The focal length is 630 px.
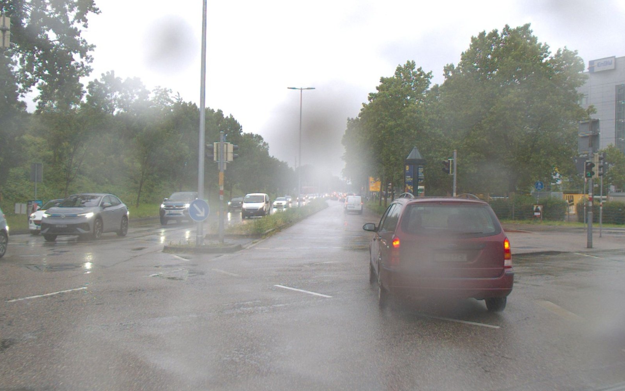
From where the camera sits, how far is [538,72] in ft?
170

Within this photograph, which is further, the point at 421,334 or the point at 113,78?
the point at 113,78

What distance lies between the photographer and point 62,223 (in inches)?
848

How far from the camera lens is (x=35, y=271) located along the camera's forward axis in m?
12.3

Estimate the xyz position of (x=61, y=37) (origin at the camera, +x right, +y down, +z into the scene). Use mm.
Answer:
(-13187, -7907, 32879)

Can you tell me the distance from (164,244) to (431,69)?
4272 cm

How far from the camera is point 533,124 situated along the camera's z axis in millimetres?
54263

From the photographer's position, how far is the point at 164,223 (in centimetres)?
1715

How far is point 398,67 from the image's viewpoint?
56735 millimetres

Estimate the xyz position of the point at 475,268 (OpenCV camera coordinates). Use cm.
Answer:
(188, 80, 727)

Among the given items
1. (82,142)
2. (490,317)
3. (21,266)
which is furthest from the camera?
(82,142)

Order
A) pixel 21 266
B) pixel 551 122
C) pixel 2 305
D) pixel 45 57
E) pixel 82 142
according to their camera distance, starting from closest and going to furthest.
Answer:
pixel 2 305
pixel 21 266
pixel 45 57
pixel 82 142
pixel 551 122

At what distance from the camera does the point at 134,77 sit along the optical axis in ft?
221

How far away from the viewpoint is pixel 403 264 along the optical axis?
7464 mm

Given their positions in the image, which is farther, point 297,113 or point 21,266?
point 297,113

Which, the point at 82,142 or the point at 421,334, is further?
the point at 82,142

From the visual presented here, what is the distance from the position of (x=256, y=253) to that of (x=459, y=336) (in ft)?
33.1

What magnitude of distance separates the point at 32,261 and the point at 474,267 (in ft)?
34.8

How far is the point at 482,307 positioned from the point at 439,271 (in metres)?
1.65

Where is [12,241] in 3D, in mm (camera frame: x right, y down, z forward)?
(-7478, 1082, 15646)

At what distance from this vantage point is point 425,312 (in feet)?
24.2

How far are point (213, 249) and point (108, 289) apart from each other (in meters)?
7.32

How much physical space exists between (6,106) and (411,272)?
2495 cm
